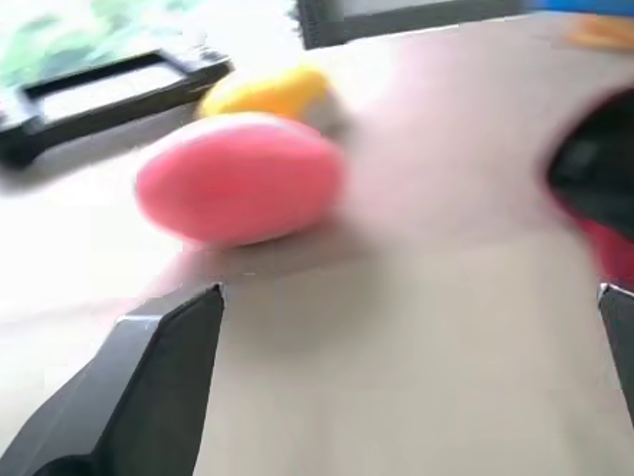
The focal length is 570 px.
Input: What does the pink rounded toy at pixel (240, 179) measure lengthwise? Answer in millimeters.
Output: 97 mm
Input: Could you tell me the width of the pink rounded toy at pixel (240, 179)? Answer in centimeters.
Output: 5.8 cm
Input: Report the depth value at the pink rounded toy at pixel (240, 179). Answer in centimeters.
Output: 24.5 cm
